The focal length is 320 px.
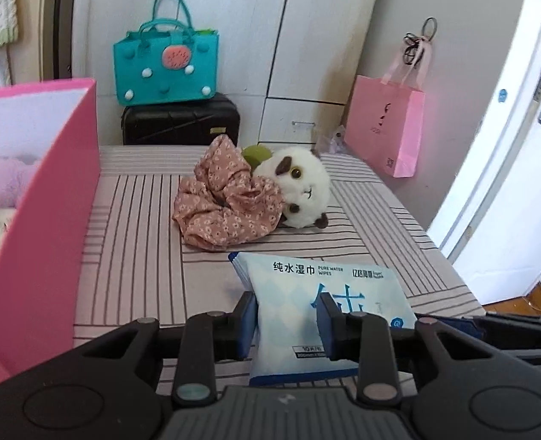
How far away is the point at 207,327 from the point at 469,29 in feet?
2.995

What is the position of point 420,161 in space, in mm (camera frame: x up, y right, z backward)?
(172, 431, -842)

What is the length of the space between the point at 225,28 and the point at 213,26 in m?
0.040

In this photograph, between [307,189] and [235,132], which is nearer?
[307,189]

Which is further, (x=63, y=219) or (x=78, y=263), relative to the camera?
(x=78, y=263)

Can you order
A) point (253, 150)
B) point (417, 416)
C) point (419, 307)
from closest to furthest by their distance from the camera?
1. point (417, 416)
2. point (419, 307)
3. point (253, 150)

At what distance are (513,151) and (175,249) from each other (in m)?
0.846

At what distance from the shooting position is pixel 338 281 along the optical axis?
0.633ft

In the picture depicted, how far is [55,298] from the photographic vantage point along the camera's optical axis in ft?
0.513

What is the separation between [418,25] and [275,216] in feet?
3.065

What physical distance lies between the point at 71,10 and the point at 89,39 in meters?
0.140

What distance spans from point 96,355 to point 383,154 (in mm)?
937

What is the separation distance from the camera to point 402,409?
0.171 ft

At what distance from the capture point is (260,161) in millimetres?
332

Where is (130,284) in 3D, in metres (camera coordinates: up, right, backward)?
(-0.049, -0.109, -0.228)

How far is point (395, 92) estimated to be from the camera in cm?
83.3

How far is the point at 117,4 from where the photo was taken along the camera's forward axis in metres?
0.740

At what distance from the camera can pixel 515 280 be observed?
108.7cm

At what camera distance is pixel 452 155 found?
0.720m

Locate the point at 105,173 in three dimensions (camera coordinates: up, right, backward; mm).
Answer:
(55, -193, -335)

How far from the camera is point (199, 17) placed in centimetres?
86.0

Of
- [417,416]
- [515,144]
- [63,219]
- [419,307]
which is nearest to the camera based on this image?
[417,416]

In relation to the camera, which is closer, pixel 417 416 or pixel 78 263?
pixel 417 416
